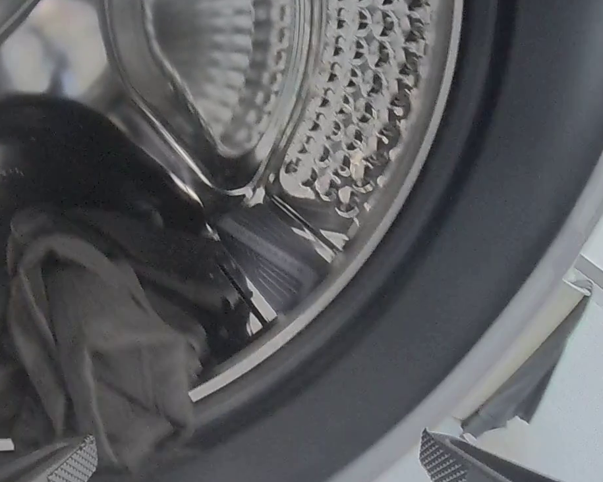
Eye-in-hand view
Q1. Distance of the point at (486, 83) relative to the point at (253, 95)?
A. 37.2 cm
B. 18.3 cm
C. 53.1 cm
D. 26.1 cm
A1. D

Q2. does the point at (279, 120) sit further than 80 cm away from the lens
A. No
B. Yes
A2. A

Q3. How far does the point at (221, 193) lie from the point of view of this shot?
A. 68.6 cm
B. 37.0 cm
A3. B

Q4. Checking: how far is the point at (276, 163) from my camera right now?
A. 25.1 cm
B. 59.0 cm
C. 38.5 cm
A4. C

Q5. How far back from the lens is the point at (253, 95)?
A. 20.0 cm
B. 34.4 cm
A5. B

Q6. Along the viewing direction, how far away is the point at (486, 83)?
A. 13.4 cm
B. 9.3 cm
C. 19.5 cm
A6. A

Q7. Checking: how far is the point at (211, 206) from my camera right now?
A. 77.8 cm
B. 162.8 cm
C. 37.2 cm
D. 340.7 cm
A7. C

